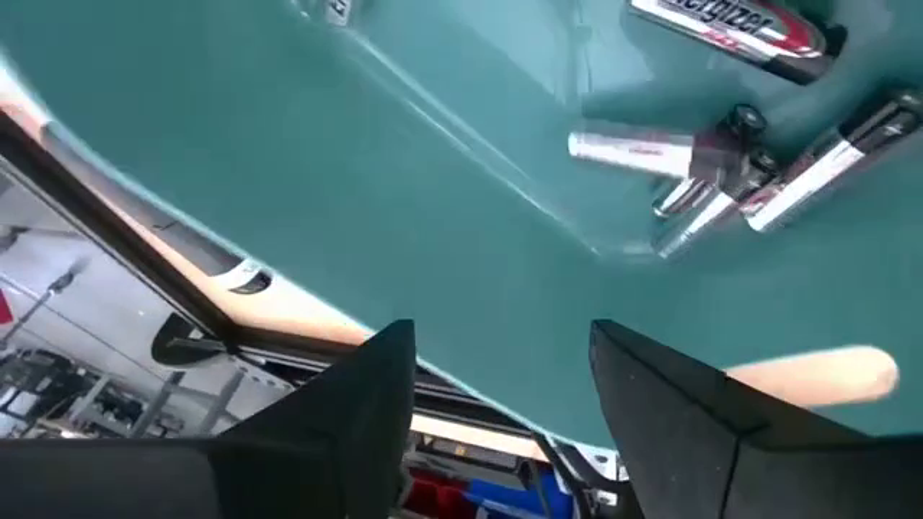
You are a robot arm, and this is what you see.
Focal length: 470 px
Q: left or right to line up w/ the battery at pixel x=767, y=35?
A: right
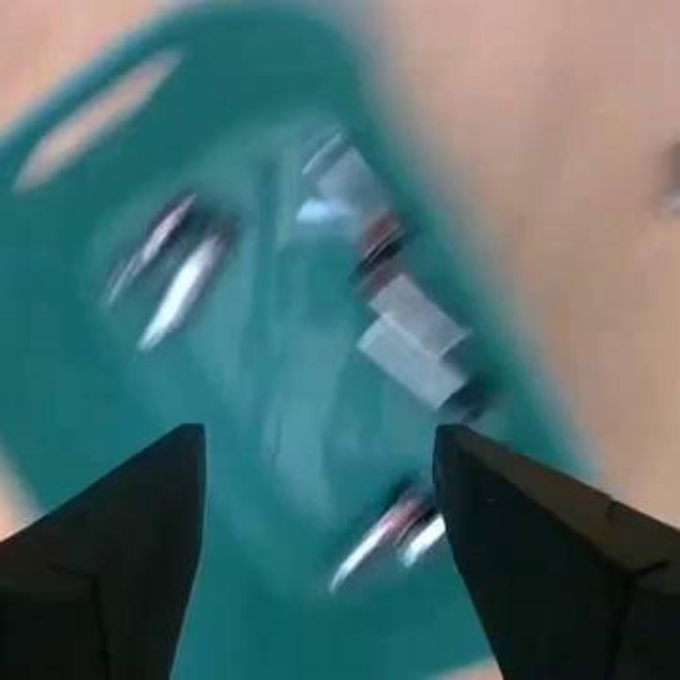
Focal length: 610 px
Q: left or right to line up w/ the teal bin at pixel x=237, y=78?
A: left
